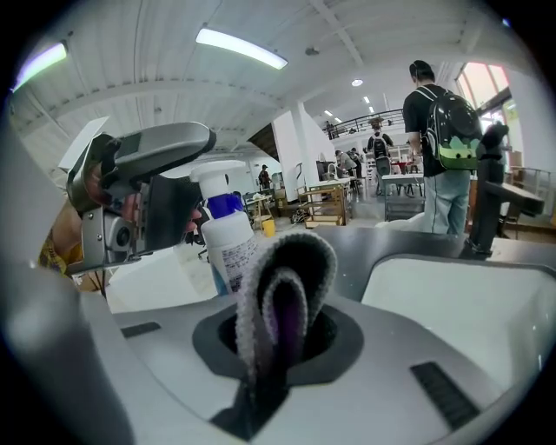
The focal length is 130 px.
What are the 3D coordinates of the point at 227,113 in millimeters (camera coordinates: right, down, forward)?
(-1260, -2606, 2428)

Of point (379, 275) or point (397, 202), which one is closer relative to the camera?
point (379, 275)

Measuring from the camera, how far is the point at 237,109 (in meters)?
2.42

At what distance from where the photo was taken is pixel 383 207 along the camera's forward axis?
1.94 meters

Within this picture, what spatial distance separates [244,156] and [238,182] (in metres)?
1.06

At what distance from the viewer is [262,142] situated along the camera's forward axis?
4.12 metres

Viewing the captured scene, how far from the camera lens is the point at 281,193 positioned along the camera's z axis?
3.59 metres

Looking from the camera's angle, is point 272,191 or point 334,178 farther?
point 272,191

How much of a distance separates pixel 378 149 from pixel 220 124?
12.649 feet

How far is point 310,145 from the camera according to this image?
2.48 metres

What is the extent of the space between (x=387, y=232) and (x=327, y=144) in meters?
5.77

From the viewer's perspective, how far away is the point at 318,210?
8.995ft

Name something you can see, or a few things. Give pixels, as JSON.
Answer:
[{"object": "folded purple cloth", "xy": [285, 300]}, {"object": "dispenser", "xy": [228, 236]}]

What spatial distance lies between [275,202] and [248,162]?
226.9 cm

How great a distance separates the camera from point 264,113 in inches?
107.89

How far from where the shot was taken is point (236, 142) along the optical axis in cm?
392.2

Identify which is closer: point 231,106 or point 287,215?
point 231,106

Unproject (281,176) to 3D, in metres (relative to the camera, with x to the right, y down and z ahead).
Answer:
(0.013, -1.696, 4.572)
